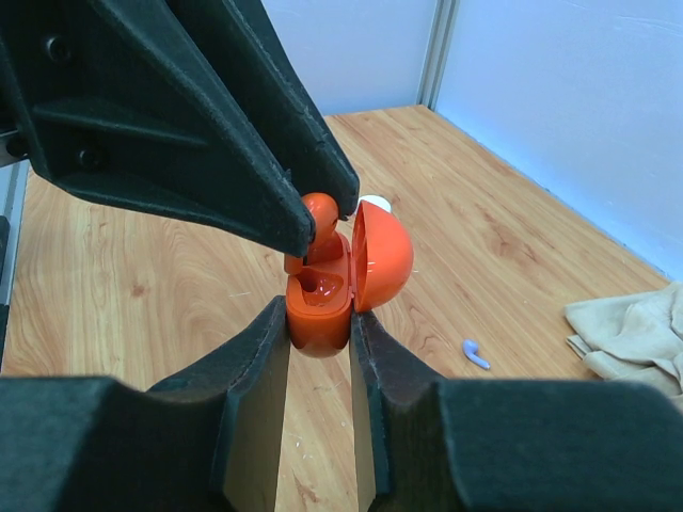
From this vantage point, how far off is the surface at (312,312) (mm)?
Somewhere near 122 mm.
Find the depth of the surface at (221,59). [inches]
The depth is 4.3 in.
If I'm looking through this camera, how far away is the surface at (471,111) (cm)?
About 79.6 cm.
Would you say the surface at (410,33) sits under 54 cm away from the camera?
No
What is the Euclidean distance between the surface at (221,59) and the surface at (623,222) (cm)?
About 63.8 cm.
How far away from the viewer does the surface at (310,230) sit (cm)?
Maybe 10.8 cm.
